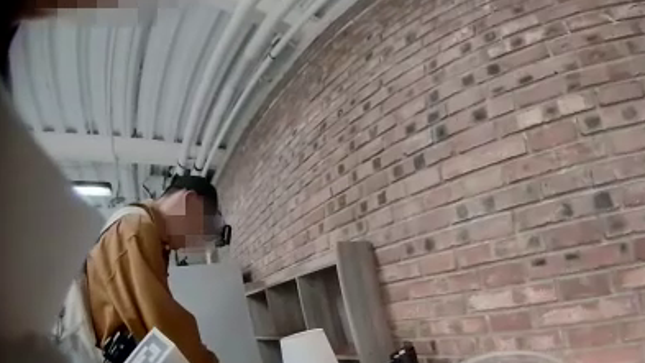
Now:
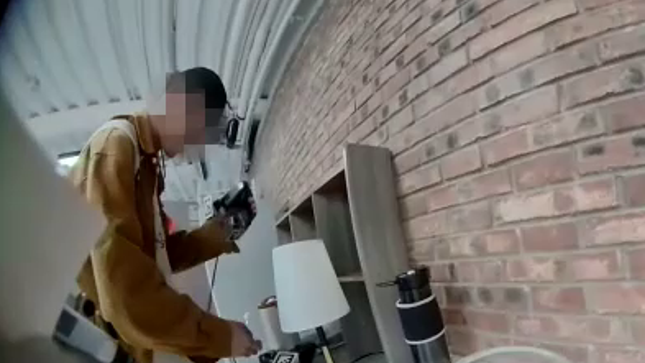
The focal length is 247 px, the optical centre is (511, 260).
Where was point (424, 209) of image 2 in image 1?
[405, 296]
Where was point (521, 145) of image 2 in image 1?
[486, 255]
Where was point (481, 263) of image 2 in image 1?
[458, 340]
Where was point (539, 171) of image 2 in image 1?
[500, 275]
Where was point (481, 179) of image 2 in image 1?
[455, 278]
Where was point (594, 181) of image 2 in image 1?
[540, 283]
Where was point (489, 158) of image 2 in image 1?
[462, 262]
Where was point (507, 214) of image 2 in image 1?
[478, 305]
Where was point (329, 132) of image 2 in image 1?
[302, 209]
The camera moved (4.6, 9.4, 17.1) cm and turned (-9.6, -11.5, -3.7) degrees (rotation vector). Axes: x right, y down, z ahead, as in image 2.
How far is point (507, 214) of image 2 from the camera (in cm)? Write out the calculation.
Match in image 1: (478, 305)
Lens distortion: small
Without the rotation = (478, 305) rotated by (9.6, 11.5, 3.7) degrees = (527, 262)
Parallax in y = 262 − 214 = 48 px
Pixels from centre = 262 − 260 = 2 px
Depth = (focal length × move down − pixels from centre × move ahead) / parallax = (247 × 9.4 − 2 × 17.1) / 48 = (2321.8 − 34.2) / 48 = 2287.6 / 48 = 47.7 cm
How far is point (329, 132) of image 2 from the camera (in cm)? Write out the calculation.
Match in image 1: (302, 209)
Lens distortion: too large to triangulate
Depth ≈ 81.0 cm
